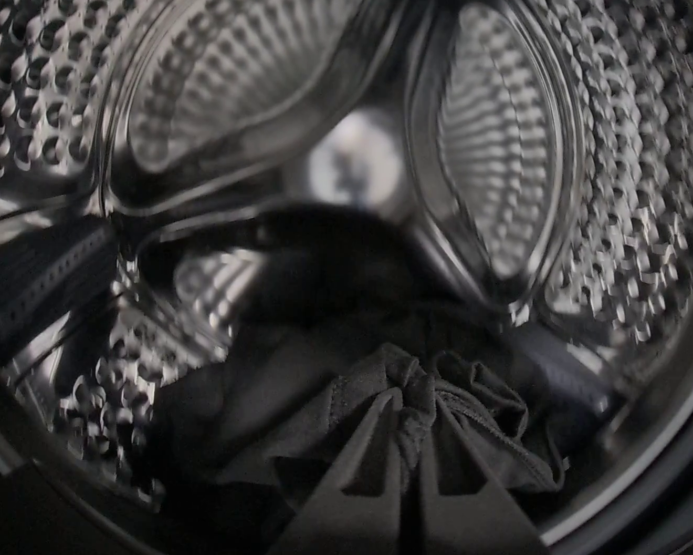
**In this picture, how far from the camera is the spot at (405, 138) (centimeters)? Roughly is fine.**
19cm

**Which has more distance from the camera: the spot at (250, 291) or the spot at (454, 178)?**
the spot at (250, 291)

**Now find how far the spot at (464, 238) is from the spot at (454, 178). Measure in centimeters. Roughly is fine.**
6cm

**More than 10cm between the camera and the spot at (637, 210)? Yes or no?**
yes

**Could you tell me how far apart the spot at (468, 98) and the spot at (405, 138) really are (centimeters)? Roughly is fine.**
9cm

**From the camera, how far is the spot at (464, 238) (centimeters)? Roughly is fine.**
24cm

